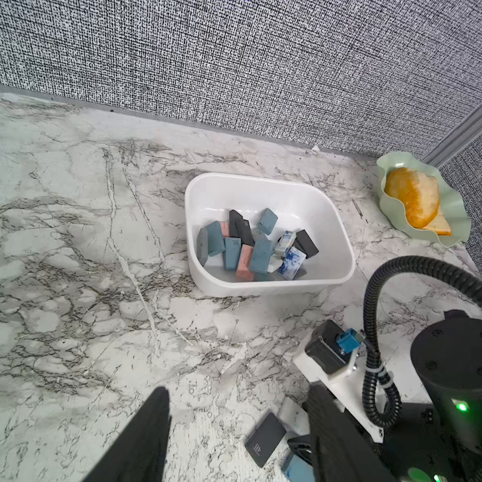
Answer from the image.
> Comparing the white storage box at (302, 206) with the teal-blue eraser at (216, 246), which one lies farther from the fingertips of the gripper?
The white storage box
> Which 3D move takes the white storage box at (302, 206) to the black eraser at (264, 440), stated as camera left/right, up/down and forward/back distances? Report lengths in centimeters.
Left 8.2 centimeters / down 25.9 centimeters / back 16.1 centimeters
